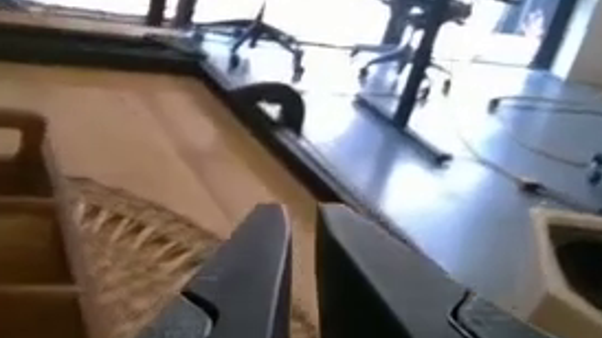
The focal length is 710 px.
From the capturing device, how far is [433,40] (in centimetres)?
317.1

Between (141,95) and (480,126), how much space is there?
3151 mm

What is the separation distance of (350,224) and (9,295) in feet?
0.811

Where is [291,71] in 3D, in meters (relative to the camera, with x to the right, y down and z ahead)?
(-0.056, -0.489, 3.544)

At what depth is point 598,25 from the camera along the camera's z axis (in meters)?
4.684

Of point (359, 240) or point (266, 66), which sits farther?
point (266, 66)

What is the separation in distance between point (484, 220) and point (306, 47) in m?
1.456

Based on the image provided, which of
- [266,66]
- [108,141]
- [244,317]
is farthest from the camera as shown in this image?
[266,66]

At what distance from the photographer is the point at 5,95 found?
610 millimetres

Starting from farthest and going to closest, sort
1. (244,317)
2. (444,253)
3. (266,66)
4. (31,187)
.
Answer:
(266,66) > (444,253) > (31,187) > (244,317)

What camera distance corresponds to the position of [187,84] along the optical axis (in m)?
0.773

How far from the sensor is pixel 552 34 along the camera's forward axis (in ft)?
15.537

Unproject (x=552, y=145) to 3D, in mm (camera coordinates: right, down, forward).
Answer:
(1251, -122, 3685)

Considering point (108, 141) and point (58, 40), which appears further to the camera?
point (58, 40)

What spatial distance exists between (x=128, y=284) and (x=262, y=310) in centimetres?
36.2

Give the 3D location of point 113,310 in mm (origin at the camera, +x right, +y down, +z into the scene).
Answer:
(-103, 77, 389)

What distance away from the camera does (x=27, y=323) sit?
30.8cm

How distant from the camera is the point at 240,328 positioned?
68 millimetres

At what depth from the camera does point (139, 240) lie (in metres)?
0.461

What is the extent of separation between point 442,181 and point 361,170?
13.74 inches

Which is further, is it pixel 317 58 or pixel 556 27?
pixel 556 27

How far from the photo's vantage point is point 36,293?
12.13 inches

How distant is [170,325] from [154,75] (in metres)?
0.731
